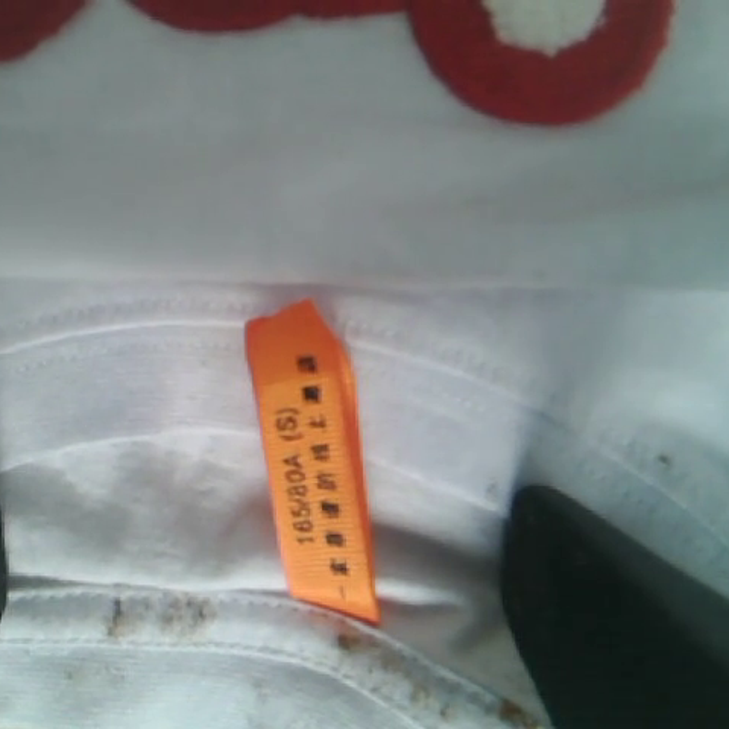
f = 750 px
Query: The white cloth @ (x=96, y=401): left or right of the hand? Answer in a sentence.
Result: I'd say left.
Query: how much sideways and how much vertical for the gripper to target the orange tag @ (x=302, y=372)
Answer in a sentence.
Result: The move is 0.3 inches right and 1.2 inches up.
